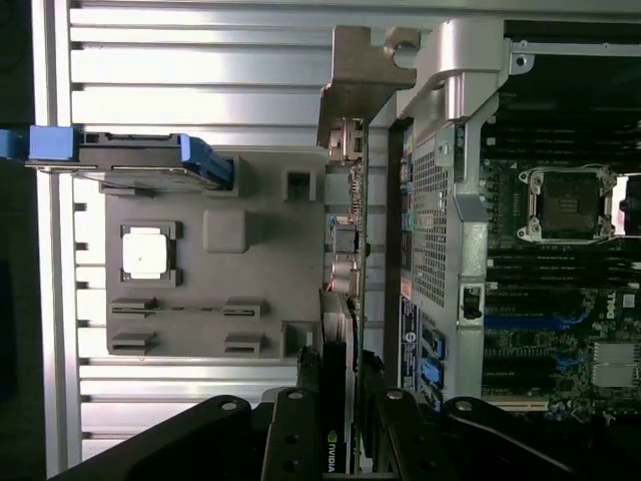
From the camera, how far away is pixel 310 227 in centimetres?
39.7

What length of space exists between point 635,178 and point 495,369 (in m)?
0.234

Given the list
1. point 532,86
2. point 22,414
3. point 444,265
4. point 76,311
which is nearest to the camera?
point 444,265

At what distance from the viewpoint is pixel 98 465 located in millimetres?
74

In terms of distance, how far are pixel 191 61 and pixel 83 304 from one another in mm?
271

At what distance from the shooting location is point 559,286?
390 mm

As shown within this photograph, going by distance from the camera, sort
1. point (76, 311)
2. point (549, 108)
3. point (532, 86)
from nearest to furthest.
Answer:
point (532, 86) < point (549, 108) < point (76, 311)

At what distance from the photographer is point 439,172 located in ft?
0.908

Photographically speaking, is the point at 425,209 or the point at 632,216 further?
the point at 632,216

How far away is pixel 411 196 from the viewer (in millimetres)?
356

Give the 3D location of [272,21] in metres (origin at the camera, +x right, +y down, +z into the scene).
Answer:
(-0.046, -0.222, 0.389)

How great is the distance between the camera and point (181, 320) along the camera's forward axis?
39.8cm

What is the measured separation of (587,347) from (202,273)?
0.396m

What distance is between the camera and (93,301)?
40.4 cm

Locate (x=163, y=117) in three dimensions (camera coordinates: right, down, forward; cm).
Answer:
(-15.7, -12.8, 39.5)

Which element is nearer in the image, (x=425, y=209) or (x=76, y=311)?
(x=425, y=209)

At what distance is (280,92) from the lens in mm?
394

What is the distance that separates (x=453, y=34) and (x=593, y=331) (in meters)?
0.333

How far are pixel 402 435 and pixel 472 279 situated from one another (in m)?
0.172

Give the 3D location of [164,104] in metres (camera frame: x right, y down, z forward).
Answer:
(-0.156, -0.141, 0.394)

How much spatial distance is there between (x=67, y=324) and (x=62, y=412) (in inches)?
3.74

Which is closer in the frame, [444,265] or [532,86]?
[444,265]

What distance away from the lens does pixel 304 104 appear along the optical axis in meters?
0.395
